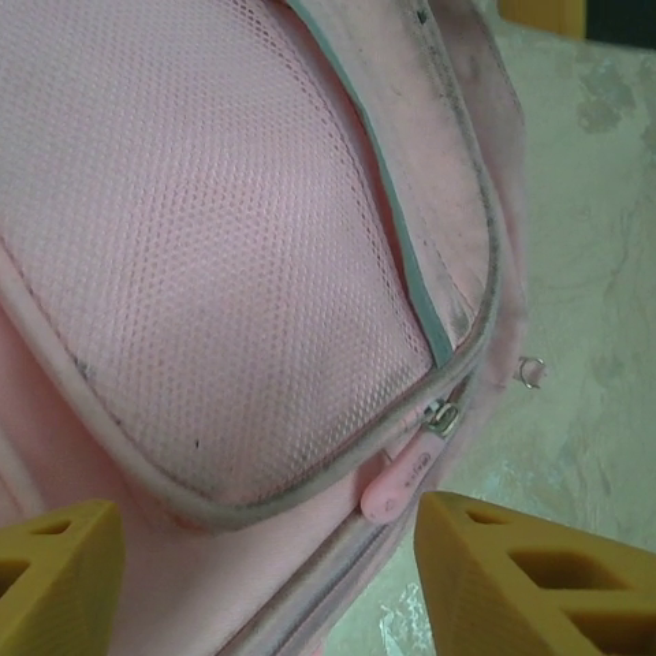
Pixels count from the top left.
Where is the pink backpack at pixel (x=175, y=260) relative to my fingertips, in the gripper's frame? left 2.1 cm, up 3.5 cm, forward 4.0 cm
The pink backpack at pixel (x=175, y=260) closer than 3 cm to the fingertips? no
